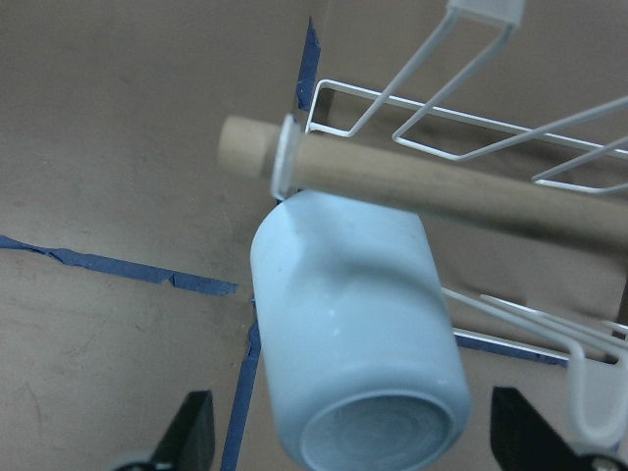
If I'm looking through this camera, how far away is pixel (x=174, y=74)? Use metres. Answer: 0.276 m
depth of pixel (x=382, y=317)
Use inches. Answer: 5.1 in
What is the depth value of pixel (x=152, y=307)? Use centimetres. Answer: 28.4 cm
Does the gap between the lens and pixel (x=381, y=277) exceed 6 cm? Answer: Yes
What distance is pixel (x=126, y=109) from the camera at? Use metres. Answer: 0.278 m
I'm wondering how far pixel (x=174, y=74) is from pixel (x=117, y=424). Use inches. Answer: 8.8 in
